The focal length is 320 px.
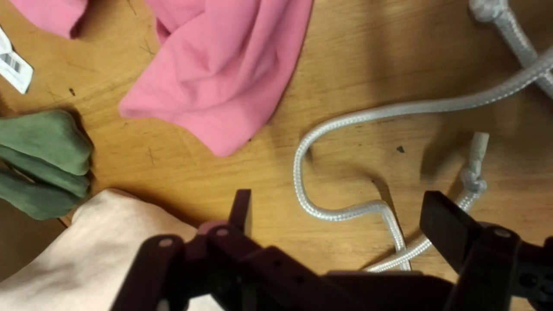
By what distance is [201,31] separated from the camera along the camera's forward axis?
0.476 feet

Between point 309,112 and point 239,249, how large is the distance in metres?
0.102

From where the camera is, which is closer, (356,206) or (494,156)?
(494,156)

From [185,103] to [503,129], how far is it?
16.0 centimetres

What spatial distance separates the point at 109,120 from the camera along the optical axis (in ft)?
0.803

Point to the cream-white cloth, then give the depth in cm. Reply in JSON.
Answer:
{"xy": [116, 238], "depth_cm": 25.2}

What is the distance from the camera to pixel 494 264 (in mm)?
91

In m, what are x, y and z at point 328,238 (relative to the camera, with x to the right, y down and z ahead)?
(0.038, 0.061, 0.237)

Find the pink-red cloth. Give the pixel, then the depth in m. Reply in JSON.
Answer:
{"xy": [224, 74], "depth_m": 0.158}

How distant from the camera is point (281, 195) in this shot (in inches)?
8.97

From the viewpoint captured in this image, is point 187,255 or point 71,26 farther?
point 71,26

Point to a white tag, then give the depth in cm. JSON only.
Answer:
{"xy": [17, 72], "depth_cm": 24.8}

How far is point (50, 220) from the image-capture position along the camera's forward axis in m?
0.357

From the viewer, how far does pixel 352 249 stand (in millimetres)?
235

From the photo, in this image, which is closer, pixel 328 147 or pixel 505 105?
pixel 505 105

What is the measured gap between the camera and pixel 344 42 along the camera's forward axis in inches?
6.12

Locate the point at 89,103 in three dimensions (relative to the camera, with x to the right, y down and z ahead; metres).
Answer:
(-0.143, -0.041, 0.241)

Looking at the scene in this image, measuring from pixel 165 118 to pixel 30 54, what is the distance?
4.68 inches

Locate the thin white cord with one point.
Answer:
(414, 106)

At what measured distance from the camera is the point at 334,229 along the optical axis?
0.229m
